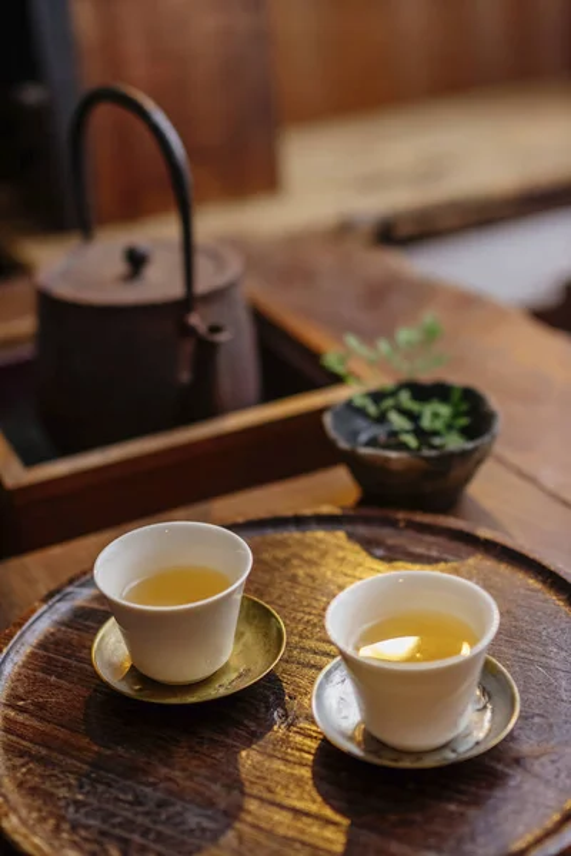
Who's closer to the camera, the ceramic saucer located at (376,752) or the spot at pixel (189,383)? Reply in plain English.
Of the ceramic saucer located at (376,752) and the spot at pixel (189,383), nearest the camera position is the ceramic saucer located at (376,752).
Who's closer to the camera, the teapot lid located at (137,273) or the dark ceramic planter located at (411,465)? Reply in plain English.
Of the teapot lid located at (137,273) and the dark ceramic planter located at (411,465), nearest the camera position is the dark ceramic planter.
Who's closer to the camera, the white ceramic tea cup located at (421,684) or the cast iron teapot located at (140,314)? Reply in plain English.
Of the white ceramic tea cup located at (421,684) and the cast iron teapot located at (140,314), nearest the camera position is the white ceramic tea cup.
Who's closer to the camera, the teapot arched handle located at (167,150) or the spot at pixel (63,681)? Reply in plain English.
Of the teapot arched handle located at (167,150) and the spot at pixel (63,681), nearest the camera position is the spot at pixel (63,681).
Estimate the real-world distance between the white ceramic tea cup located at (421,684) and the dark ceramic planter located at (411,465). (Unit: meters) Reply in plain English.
From the white ceramic tea cup located at (421,684) to the dark ceramic planter located at (411,465) it is 0.227 meters.
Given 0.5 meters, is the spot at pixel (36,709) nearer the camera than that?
no
